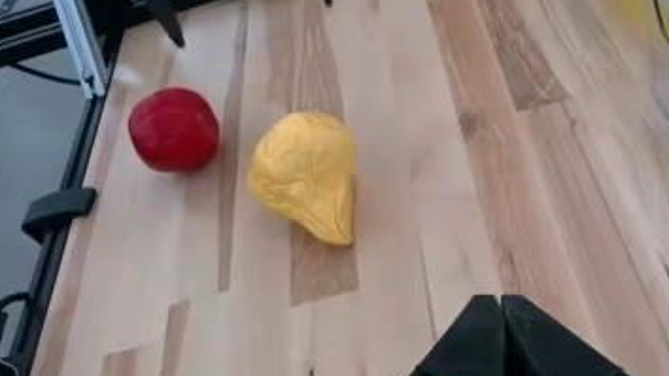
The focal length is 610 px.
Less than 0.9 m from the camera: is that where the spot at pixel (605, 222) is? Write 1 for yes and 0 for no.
1
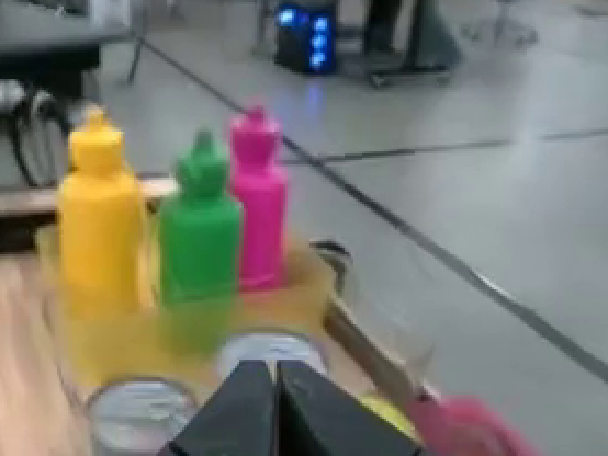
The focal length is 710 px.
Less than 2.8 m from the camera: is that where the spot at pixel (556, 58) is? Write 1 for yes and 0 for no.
0
